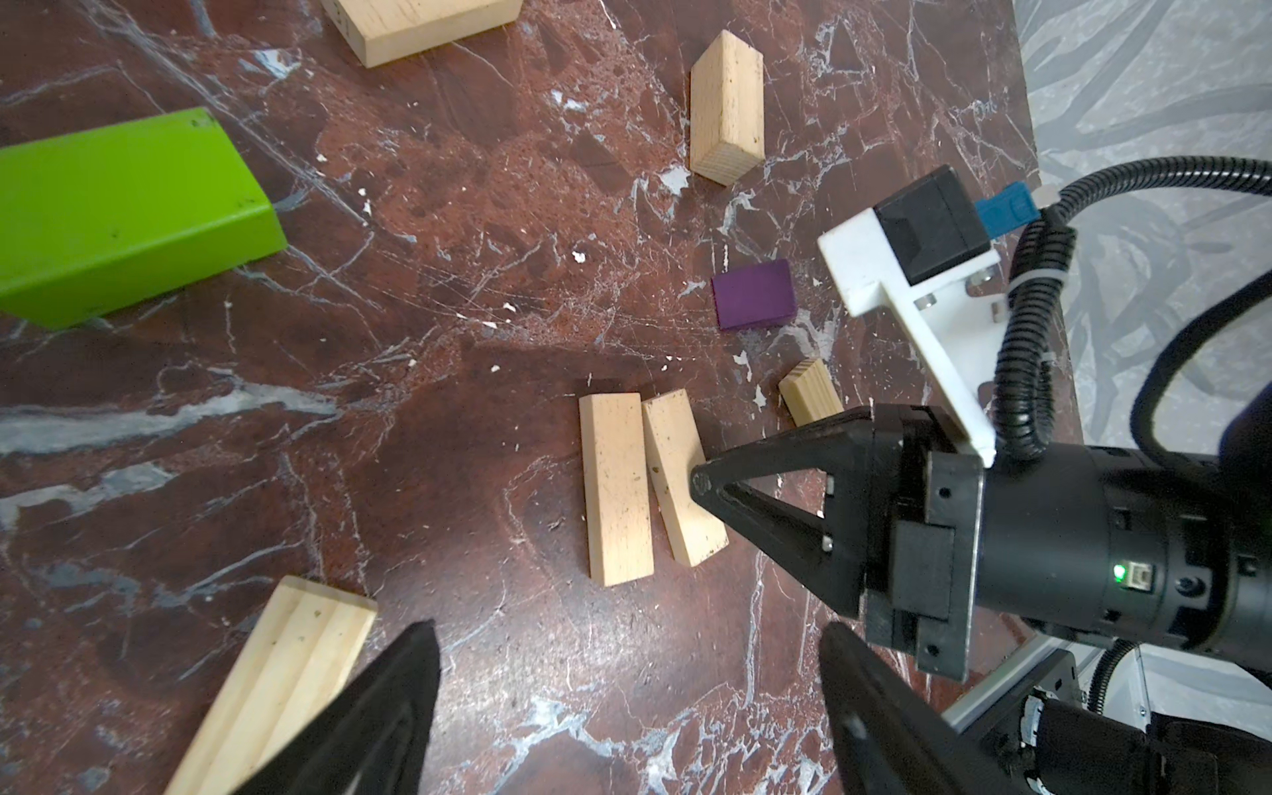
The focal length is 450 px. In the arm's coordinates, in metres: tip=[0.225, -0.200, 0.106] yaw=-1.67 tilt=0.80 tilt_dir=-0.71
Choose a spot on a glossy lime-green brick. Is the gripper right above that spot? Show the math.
Glossy lime-green brick: pixel (134, 208)
Spot straight below the gripper: (501, 570)
Gap right in the picture ≈ -0.105 m
Gap up in the picture ≈ 0.099 m
Picture right, in the arm's axes = (cos(yaw), sin(yaw)) = (cos(-1.67), sin(-1.67)) = (-0.099, -0.995)
Picture up, in the arm's axes = (-sin(yaw), cos(yaw)) = (0.995, -0.099)
Move = gap right × picture right + gap up × picture up = -0.105 × (-0.099, -0.995) + 0.099 × (0.995, -0.099) = (0.109, 0.095) m
Goal = tip + move = (0.225, -0.200) + (0.109, 0.095) = (0.334, -0.105) m
Distance to move = √(0.109² + 0.095²) = 0.145 m
Lined up (within 0.02 m)? 0.145 ≥ 0.02, so no
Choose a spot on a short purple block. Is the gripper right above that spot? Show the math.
Short purple block: pixel (752, 291)
Spot straight below the gripper: (501, 570)
Gap right in the picture ≈ 0.126 m
Gap up in the picture ≈ 0.127 m
Picture right, in the arm's axes = (cos(yaw), sin(yaw)) = (cos(-1.67), sin(-1.67)) = (-0.099, -0.995)
Picture up, in the arm's axes = (-sin(yaw), cos(yaw)) = (0.995, -0.099)
Move = gap right × picture right + gap up × picture up = 0.126 × (-0.099, -0.995) + 0.127 × (0.995, -0.099) = (0.114, -0.138) m
Goal = tip + move = (0.225, -0.200) + (0.114, -0.138) = (0.339, -0.338) m
Distance to move = √(0.114² + (-0.138)²) = 0.179 m
Lined up (within 0.02 m)? 0.179 ≥ 0.02, so no
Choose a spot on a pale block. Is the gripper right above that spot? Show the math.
Pale block: pixel (673, 445)
Spot straight below the gripper: (501, 570)
Gap right in the picture ≈ 0.074 m
Gap up in the picture ≈ 0.048 m
Picture right, in the arm's axes = (cos(yaw), sin(yaw)) = (cos(-1.67), sin(-1.67)) = (-0.099, -0.995)
Picture up, in the arm's axes = (-sin(yaw), cos(yaw)) = (0.995, -0.099)
Move = gap right × picture right + gap up × picture up = 0.074 × (-0.099, -0.995) + 0.048 × (0.995, -0.099) = (0.040, -0.078) m
Goal = tip + move = (0.225, -0.200) + (0.040, -0.078) = (0.265, -0.278) m
Distance to move = √(0.040² + (-0.078)²) = 0.088 m
Lined up (within 0.02 m)? 0.088 ≥ 0.02, so no
